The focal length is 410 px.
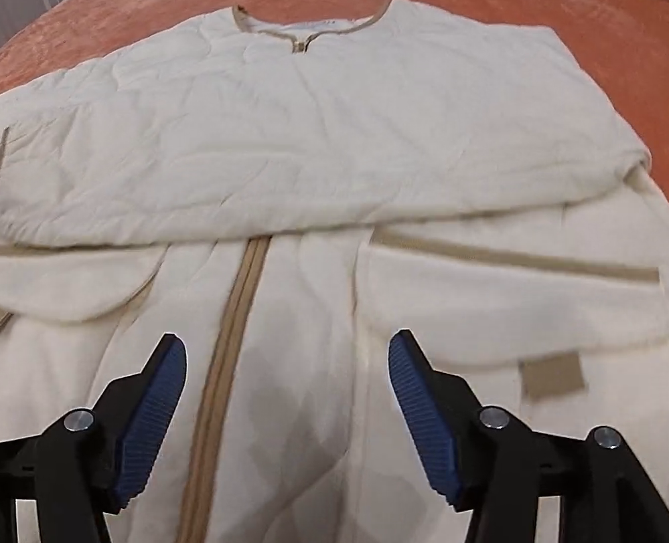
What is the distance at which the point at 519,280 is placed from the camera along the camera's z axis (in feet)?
0.570

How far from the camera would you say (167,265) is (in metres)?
0.192

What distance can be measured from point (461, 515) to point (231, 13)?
465mm

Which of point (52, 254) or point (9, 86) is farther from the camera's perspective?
point (9, 86)

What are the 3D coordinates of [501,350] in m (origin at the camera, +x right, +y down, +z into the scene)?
(0.066, 0.032, 0.153)

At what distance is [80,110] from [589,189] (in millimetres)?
383

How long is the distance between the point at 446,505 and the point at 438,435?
6.1cm

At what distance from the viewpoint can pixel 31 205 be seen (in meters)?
0.220

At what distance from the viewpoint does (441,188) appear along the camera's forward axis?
21.3cm

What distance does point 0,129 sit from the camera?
0.268 meters

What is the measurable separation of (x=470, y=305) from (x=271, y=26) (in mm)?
374

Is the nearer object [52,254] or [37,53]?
[52,254]

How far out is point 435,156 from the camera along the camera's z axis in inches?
8.95

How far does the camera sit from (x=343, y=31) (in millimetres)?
344

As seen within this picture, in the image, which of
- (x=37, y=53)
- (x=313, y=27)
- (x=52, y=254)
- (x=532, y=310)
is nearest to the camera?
(x=532, y=310)

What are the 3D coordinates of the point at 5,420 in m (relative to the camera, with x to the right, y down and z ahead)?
(-0.141, 0.071, 0.130)

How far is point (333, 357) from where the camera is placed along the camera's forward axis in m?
0.161
